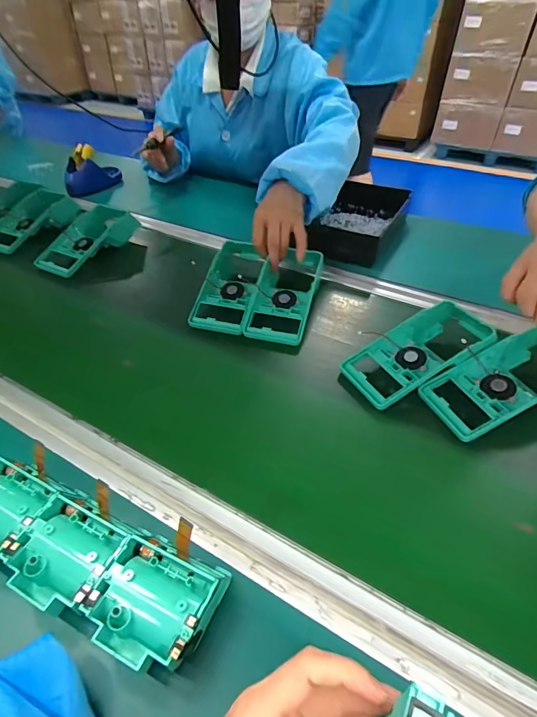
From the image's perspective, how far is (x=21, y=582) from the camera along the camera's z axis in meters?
0.285

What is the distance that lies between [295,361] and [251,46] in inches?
24.94

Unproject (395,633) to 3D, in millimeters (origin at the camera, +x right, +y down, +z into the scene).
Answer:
(90, 194, 283)

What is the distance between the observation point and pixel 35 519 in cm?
30.7

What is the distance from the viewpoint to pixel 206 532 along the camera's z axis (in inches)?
13.31

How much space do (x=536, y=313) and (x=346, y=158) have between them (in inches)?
17.21

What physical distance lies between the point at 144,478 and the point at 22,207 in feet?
2.246

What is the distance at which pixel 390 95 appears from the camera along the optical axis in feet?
5.834

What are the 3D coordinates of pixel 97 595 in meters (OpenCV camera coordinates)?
(-0.115, 0.159, 0.269)

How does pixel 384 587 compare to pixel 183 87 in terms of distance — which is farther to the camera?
pixel 183 87

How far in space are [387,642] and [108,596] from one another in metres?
0.194

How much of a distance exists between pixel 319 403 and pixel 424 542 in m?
0.336

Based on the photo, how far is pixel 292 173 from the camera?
1.870ft

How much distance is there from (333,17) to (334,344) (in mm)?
1543

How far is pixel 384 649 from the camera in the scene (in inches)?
10.86

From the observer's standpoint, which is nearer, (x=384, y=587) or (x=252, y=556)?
(x=252, y=556)

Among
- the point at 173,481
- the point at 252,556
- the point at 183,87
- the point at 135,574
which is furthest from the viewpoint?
the point at 183,87

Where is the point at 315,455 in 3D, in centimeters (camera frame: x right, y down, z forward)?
(9.0, 18.7, 77.5)

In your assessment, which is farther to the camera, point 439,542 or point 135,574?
point 439,542

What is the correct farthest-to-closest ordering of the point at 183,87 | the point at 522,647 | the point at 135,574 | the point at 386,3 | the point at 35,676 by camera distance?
1. the point at 386,3
2. the point at 183,87
3. the point at 522,647
4. the point at 135,574
5. the point at 35,676

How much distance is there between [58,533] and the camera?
30.1cm

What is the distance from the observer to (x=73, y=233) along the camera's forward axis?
0.702 meters

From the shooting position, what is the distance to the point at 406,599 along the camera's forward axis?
758mm
